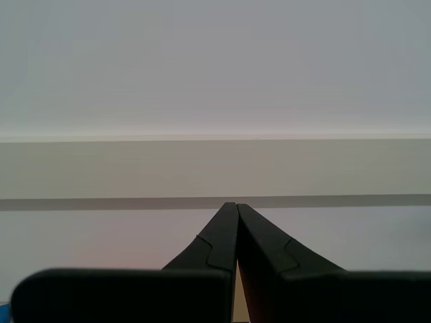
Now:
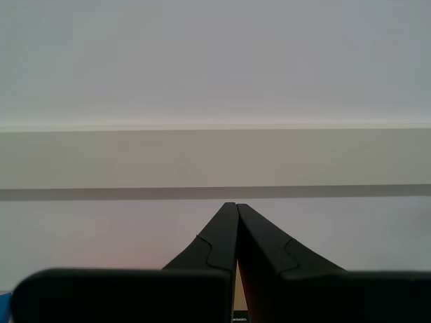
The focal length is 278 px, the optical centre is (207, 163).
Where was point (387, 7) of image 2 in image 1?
out of view
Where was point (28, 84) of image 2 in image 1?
out of view
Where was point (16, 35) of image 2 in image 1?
out of view
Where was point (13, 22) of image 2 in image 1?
out of view
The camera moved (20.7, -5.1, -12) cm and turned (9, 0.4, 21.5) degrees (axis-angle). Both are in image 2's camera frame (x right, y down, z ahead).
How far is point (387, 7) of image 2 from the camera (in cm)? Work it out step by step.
In image 1: out of view, so can't triangulate
Depth by eye ≈ 21.0 cm
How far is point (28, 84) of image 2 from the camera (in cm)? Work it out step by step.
In image 1: out of view, so can't triangulate
Depth by eye ≈ 22.2 cm
